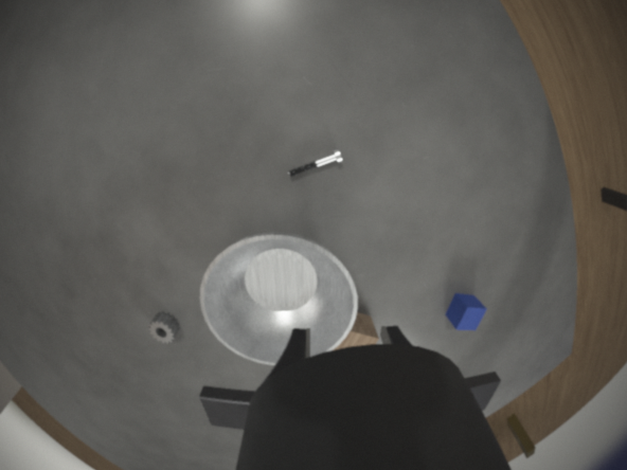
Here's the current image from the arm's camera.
Operator: Could you estimate how far the bolt @ (319, 162) is from the camera?
Robot: approximately 19.8 cm
Operator: Between the bolt @ (319, 162) and the bowl @ (278, 295), what's the distance?
Robot: approximately 11.8 cm
Operator: Find the depth of the point at (476, 103).
Robot: approximately 19.3 cm
Operator: How do the point at (542, 319) and the gear @ (166, 324) compare, which is closer to the camera?
Robot: the gear @ (166, 324)
Operator: How long would a straight line from the point at (163, 247) to the gear @ (166, 324) be?
Robot: approximately 7.5 cm
Operator: Tell me if the point at (291, 126) is farther away than the block @ (465, 311).
Robot: no
Operator: Is the bowl @ (278, 295) less than 9.7 cm from the camera?
Robot: no
Operator: I'd like the distance from the camera to the point at (209, 150).
Robot: approximately 19.9 cm
